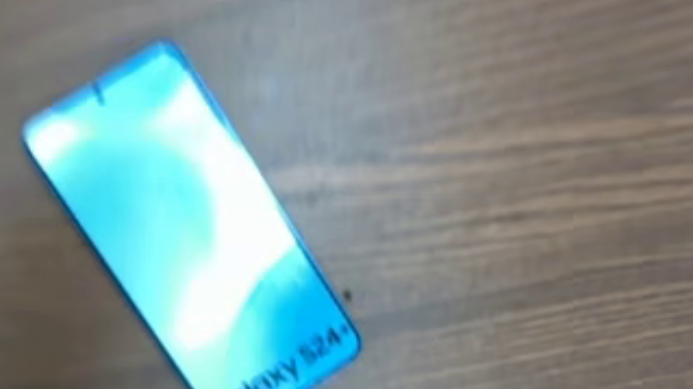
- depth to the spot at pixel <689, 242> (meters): 0.356
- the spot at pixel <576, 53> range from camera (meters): 0.344
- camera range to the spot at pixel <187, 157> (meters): 0.294
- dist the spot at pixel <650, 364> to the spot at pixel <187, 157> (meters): 0.244
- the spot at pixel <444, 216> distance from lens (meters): 0.328
